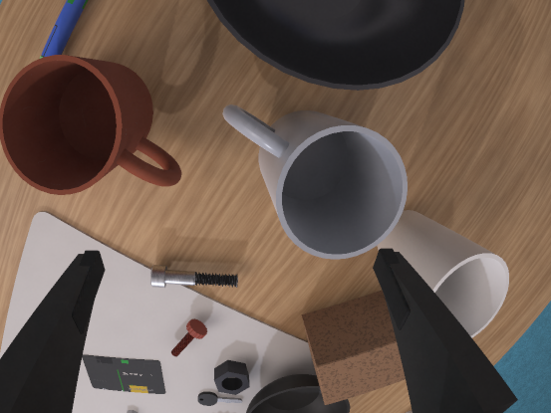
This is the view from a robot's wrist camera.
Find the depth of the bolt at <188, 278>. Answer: Roughly 26.7 cm
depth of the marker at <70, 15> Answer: Roughly 19.0 cm
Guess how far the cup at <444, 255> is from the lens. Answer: Roughly 20.4 cm
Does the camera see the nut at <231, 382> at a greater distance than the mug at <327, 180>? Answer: Yes
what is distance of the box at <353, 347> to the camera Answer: Roughly 25.6 cm
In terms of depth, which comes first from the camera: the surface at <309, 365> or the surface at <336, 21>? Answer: The surface at <336, 21>
